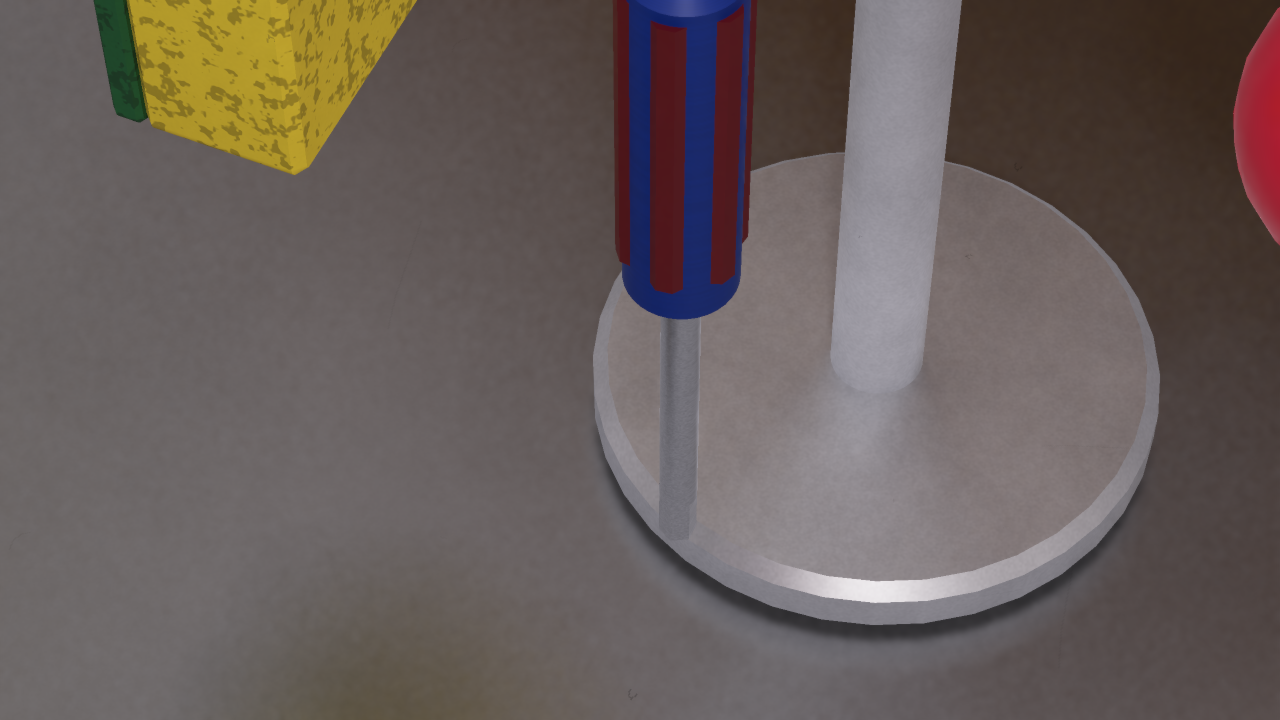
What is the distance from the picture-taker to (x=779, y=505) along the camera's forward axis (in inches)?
26.18

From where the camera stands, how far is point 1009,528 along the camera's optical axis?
0.66 m

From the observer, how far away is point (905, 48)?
600mm

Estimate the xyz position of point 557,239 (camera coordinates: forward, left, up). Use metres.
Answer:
(0.725, 0.018, 0.026)

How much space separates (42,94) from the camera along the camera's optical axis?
29.54 inches

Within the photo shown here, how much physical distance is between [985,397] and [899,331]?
0.03m

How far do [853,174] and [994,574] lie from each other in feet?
0.28

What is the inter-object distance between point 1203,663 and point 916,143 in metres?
0.12

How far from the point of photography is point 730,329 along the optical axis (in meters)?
0.69

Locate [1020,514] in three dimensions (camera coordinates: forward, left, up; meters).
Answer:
(0.664, -0.075, -0.031)

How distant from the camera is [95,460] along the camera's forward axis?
68.9 cm

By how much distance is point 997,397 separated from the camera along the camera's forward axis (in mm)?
681

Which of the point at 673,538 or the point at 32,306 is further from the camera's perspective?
the point at 32,306

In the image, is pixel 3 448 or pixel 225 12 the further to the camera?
pixel 3 448

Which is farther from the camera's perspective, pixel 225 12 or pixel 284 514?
pixel 284 514

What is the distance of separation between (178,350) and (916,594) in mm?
167

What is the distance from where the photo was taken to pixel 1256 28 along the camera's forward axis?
0.76 metres
